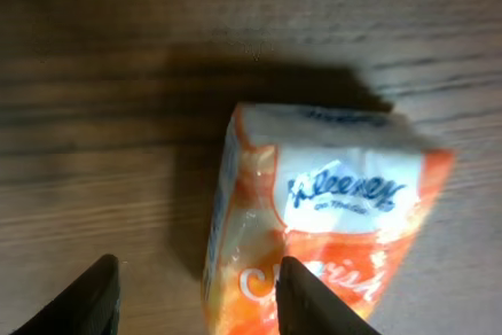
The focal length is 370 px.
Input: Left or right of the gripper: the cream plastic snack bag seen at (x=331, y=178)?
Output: Right.
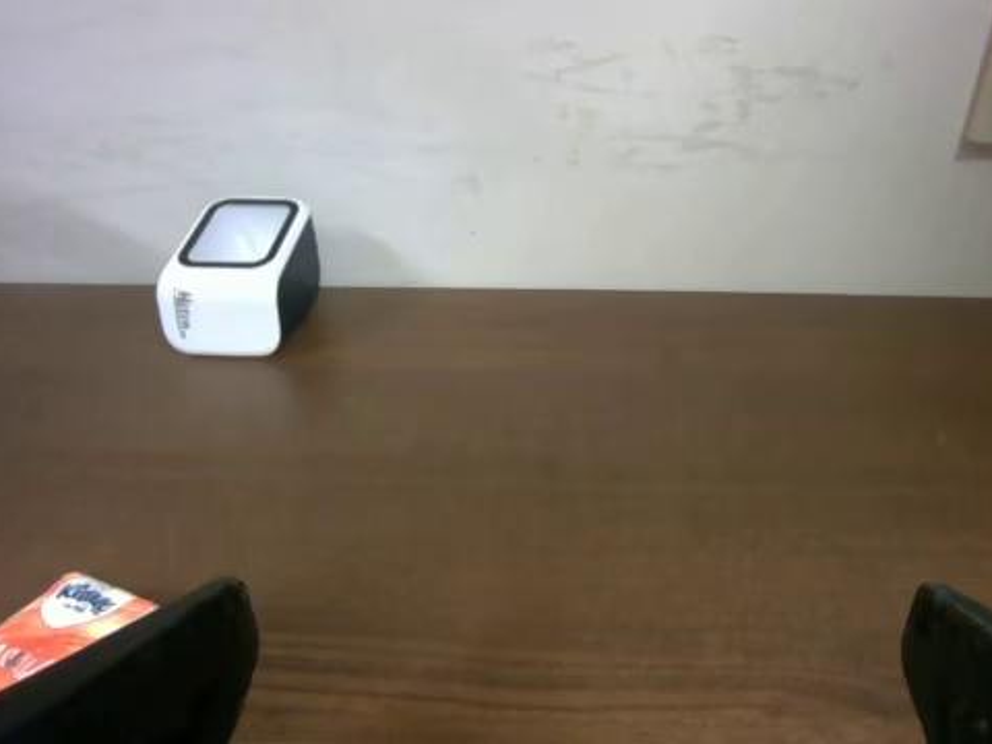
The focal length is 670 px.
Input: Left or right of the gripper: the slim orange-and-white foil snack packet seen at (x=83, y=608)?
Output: Left.
